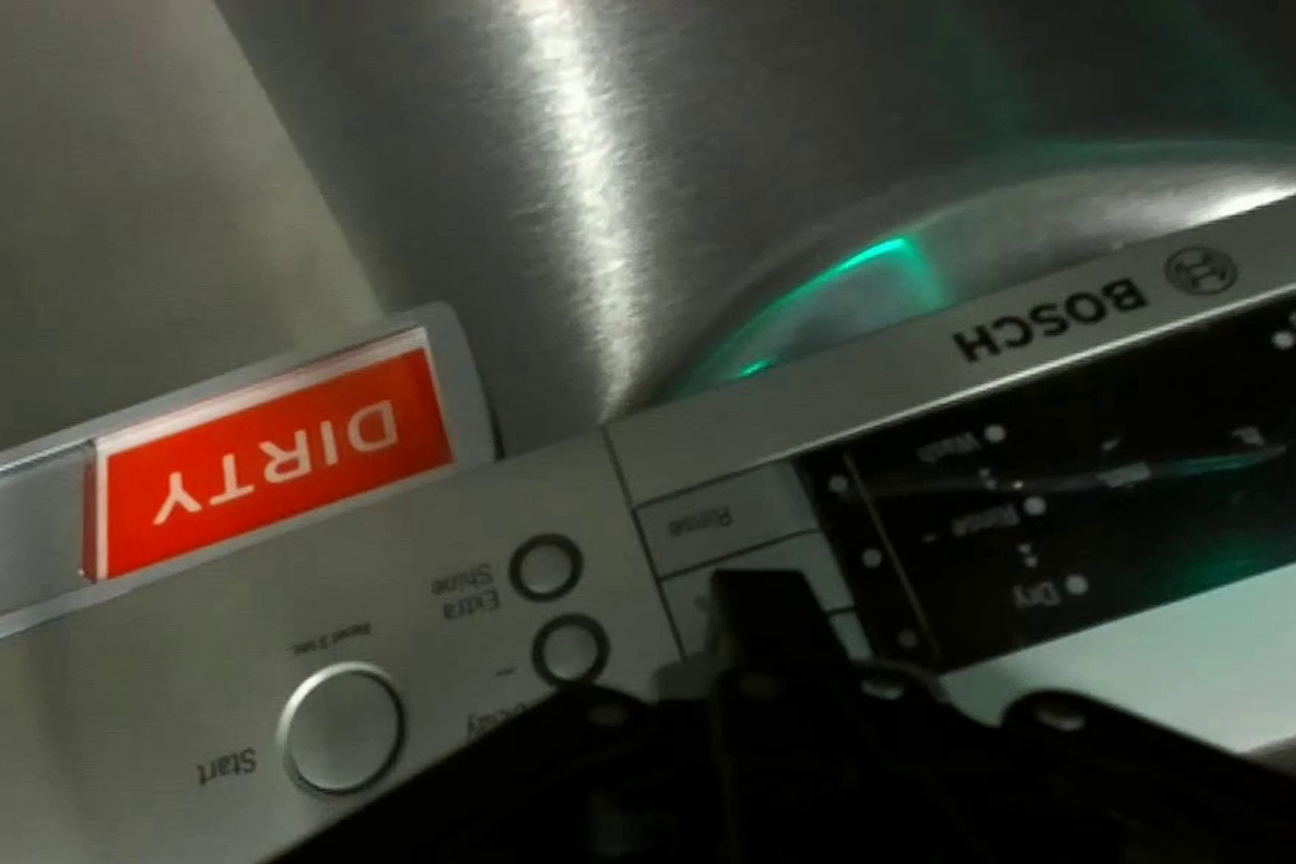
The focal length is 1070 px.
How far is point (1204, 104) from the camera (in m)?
0.238
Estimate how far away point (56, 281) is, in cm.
28.7
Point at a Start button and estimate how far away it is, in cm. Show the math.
Position in the image: (341, 727)
Edges: (278, 745), (404, 715)
Apparent size = sqrt((404 - 278)^2 + (745 - 715)^2) = 130 px
True size: about 2.3 cm
Depth = focal length * true size / apparent size = 1070 * 2.3 / 130 = 18.9 cm
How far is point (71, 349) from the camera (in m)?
0.270
